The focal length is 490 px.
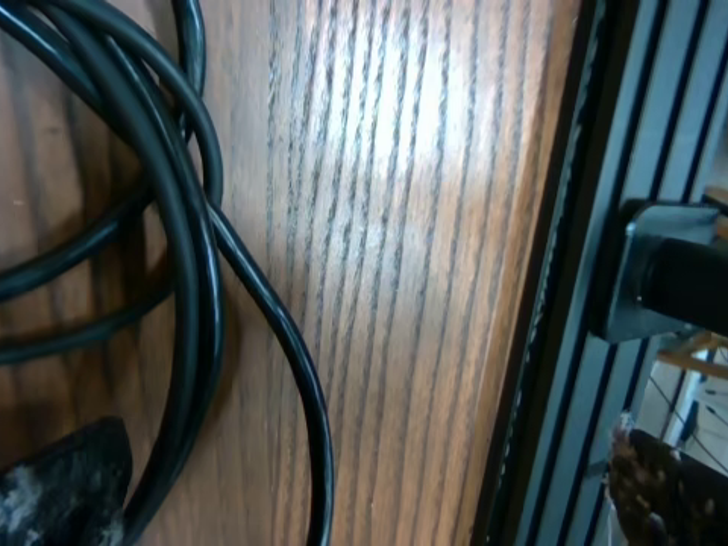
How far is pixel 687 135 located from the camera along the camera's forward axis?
0.512ft

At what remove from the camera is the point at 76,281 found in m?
0.099

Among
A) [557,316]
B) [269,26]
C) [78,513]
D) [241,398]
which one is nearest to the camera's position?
[78,513]

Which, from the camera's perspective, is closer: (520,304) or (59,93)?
(59,93)

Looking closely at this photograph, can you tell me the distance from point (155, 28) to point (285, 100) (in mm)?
28

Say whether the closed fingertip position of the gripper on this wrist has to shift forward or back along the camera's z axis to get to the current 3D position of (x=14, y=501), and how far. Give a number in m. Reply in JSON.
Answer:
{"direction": "back", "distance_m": 0.029}

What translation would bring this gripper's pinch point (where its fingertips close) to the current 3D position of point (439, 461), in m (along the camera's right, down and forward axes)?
(0.024, 0.032, 0.076)

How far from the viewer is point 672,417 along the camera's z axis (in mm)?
1936

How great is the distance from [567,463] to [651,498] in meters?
0.102

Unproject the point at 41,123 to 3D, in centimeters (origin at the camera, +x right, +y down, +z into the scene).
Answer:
(-5.7, -2.7, 8.9)

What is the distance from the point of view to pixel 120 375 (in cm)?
10.8

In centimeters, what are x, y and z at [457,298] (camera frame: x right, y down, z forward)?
(2.9, 0.8, 15.1)

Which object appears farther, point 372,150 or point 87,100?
point 372,150

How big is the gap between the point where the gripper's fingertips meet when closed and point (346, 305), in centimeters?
4.5

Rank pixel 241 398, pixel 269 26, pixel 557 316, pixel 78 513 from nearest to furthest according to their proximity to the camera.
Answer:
pixel 78 513 → pixel 269 26 → pixel 241 398 → pixel 557 316

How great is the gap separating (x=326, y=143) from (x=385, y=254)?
3.4 cm

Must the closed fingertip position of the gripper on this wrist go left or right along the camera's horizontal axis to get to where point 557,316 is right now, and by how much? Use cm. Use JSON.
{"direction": "right", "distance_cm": 5.9}

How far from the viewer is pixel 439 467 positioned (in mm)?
172

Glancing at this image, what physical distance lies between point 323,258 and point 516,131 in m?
0.069

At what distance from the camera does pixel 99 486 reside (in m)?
0.085

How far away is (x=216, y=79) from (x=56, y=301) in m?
0.054

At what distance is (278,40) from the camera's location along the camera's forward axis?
0.340ft

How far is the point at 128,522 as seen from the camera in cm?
10.9

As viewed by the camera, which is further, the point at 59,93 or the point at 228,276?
the point at 228,276

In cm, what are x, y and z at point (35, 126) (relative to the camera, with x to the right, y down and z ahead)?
(-5.8, -2.6, 8.9)

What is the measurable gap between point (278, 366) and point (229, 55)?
2.89 inches

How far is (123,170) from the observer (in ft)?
0.319
